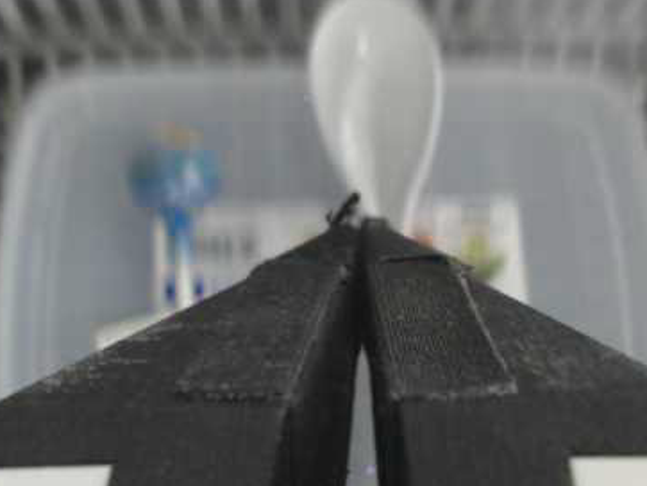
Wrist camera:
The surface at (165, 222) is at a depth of 351 mm.
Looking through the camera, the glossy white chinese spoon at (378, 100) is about 367 mm away.
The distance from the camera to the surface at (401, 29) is 367 mm.
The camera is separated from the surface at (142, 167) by 346 mm.
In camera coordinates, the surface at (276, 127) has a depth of 375 mm.
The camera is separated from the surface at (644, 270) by 360 mm.
